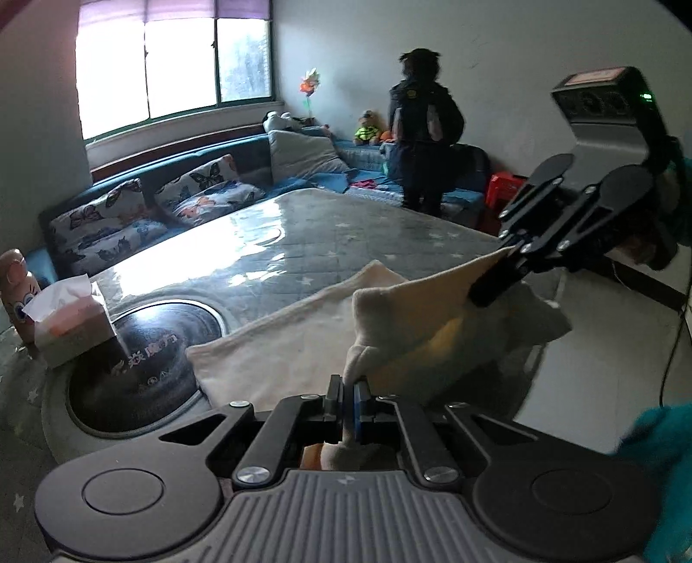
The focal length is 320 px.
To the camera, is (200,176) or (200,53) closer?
(200,176)

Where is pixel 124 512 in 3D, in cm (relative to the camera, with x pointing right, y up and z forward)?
(-4.3, -4.0, 4.0)

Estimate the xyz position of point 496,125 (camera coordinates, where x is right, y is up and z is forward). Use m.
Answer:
(0.986, 1.196, 1.750)

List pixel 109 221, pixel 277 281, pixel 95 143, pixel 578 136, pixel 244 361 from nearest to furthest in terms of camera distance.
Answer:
pixel 578 136 → pixel 244 361 → pixel 277 281 → pixel 109 221 → pixel 95 143

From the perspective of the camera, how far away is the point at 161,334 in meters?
0.368

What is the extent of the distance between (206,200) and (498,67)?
204.8 cm

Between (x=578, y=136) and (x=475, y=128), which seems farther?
(x=475, y=128)

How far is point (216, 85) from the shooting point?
2310mm

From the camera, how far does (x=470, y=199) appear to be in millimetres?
1725

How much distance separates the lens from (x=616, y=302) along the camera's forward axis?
1626mm

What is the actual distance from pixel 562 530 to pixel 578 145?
0.273 m

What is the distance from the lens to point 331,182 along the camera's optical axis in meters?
2.050

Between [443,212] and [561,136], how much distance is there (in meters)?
1.015

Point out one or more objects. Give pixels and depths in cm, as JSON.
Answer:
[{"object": "person", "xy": [424, 130], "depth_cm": 128.6}, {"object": "cream cloth", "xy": [286, 347], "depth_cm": 33.7}]

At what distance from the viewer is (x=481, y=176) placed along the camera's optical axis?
1.850 m

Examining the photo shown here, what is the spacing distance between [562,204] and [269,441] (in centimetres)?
23.6

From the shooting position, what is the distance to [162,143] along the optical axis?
2.032m

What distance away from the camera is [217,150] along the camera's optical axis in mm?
1871
